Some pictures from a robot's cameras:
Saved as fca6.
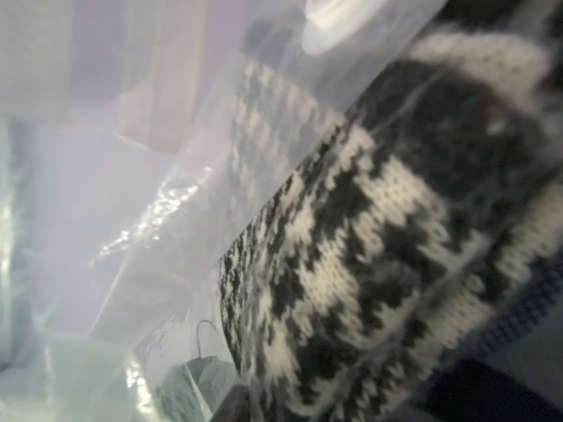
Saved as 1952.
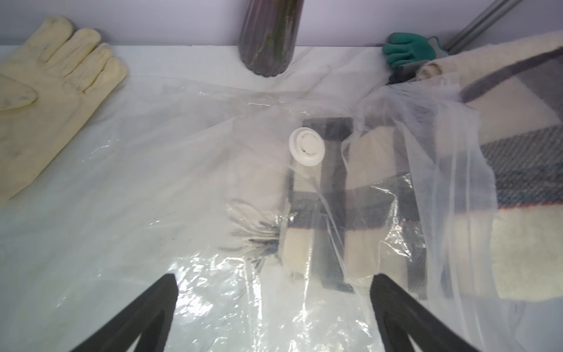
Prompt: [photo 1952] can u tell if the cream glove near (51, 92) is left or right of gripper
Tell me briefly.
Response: Left, that's it.

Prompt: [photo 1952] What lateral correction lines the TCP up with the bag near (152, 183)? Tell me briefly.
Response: About 17.6 cm to the left.

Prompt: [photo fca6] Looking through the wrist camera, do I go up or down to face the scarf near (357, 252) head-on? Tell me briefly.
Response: Head up to aim at the scarf near (357, 252).

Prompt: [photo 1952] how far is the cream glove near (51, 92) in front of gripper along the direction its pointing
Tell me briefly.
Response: Roughly 22.2 cm ahead of the tips.

